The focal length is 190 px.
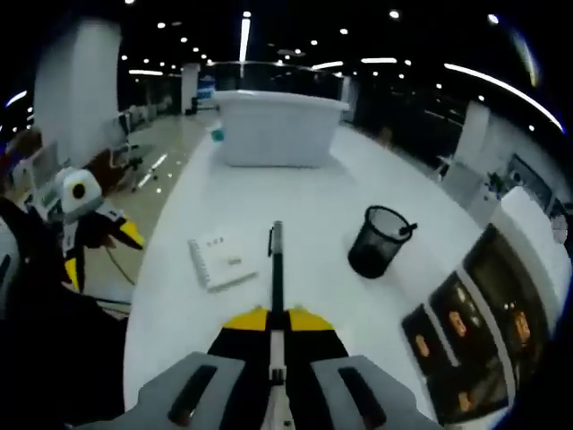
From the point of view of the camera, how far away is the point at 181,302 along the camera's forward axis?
0.750 ft

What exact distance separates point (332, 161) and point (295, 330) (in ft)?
2.380

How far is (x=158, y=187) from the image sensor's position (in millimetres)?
2026

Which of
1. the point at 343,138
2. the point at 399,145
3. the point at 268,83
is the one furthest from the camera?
the point at 268,83

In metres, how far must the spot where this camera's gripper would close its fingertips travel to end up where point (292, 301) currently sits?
0.139

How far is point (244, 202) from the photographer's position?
0.433 m

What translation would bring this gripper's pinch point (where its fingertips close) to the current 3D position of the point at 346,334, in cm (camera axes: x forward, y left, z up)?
(8.7, -7.7, -9.8)

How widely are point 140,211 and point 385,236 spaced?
7.127ft

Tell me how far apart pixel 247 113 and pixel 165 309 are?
0.497m

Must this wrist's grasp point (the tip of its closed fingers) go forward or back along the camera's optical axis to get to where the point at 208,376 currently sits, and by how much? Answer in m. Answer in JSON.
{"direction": "back", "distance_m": 0.083}

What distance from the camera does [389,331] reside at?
212 mm

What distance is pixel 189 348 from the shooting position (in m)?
0.180

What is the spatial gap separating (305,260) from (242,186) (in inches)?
10.85

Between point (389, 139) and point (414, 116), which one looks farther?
point (389, 139)

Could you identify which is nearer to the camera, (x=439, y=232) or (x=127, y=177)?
(x=439, y=232)

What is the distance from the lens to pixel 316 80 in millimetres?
4672

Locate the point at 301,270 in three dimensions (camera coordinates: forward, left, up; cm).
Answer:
(30.1, -3.3, -7.9)

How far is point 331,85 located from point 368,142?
525.6cm

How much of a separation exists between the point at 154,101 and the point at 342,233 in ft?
22.855

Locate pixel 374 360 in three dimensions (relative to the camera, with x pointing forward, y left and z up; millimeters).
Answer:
(178, -124, -184)

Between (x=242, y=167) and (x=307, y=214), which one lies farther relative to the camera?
(x=242, y=167)

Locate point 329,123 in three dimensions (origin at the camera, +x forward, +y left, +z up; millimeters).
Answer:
(518, -151, 305)

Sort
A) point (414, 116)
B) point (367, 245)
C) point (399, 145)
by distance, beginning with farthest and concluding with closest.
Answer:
point (399, 145) → point (414, 116) → point (367, 245)

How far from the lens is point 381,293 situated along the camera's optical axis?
0.885ft

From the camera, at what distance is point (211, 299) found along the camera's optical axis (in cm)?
24.2

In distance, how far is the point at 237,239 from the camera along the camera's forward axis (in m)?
0.339

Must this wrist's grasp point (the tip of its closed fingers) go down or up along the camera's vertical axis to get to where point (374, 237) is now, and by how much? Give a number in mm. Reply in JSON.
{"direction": "up", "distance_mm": 31}
